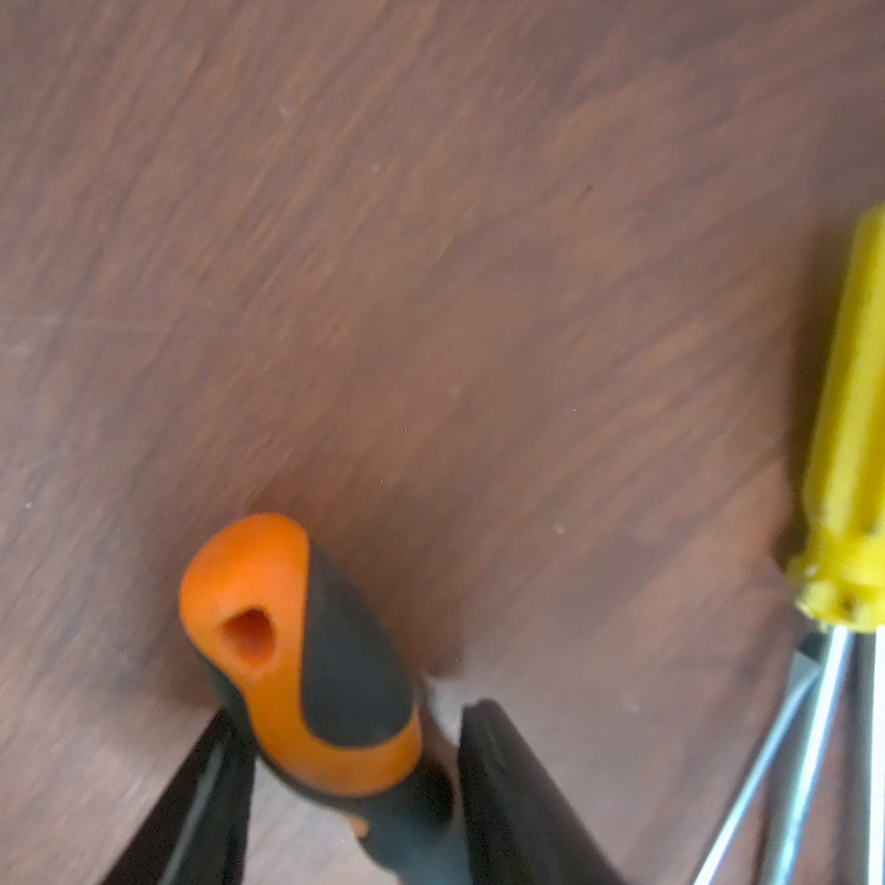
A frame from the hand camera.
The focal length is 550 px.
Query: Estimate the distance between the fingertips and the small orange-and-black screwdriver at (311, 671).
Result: Approximately 28 mm.
